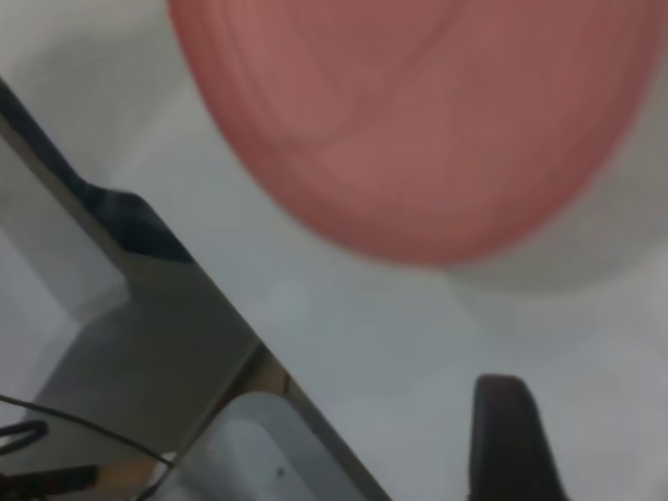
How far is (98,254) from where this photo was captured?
113.3 cm

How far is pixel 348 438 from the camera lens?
1.264 ft

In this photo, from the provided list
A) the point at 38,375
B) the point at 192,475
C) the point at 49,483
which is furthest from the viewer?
the point at 49,483

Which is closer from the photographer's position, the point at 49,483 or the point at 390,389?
the point at 390,389

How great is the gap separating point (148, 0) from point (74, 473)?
3.430ft

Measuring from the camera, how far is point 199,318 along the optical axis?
4.012ft

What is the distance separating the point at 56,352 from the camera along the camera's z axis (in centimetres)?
104.5

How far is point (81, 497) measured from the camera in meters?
1.369

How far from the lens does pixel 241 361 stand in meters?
1.361

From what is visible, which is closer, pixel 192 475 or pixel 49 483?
pixel 192 475

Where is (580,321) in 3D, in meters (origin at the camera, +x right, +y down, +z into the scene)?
(0.108, 0.031, 0.339)

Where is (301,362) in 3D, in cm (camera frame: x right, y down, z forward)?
(-1.7, 5.9, 40.5)

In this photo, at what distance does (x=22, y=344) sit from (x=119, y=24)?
69.5 cm

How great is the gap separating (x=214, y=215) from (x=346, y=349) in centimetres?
11.8

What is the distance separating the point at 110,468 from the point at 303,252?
3.656ft

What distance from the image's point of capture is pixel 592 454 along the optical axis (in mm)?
327

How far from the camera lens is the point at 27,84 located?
1.803 feet

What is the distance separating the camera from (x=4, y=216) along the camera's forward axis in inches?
45.20

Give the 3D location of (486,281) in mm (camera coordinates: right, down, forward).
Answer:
(72, 15, 363)

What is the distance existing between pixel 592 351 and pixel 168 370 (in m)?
1.000

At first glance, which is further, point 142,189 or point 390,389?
point 142,189

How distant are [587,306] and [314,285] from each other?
14.1 cm

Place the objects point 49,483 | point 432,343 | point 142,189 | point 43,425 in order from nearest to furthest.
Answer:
1. point 432,343
2. point 142,189
3. point 43,425
4. point 49,483
